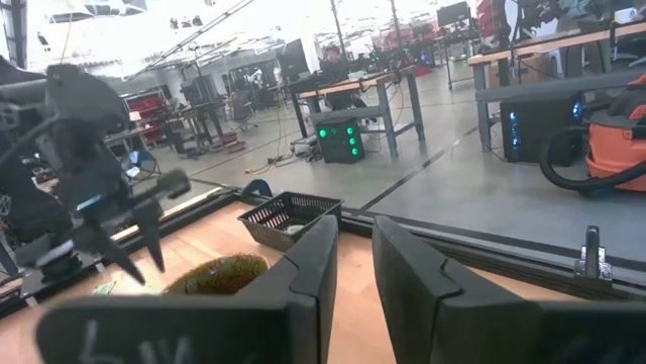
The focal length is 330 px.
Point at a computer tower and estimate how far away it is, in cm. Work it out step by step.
Position in the image: (337, 131)
Edges: (335, 119), (345, 163)
Size in the image = √((345 − 335)² + (163 − 119)²) = 45 px
Real size ≈ 52.6 cm
Distance from the camera = focal length × real size ÷ size in the image = 330 × 52.6 ÷ 45 = 385.7 cm
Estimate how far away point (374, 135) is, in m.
4.13
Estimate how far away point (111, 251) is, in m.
0.36
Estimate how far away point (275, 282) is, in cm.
6.4
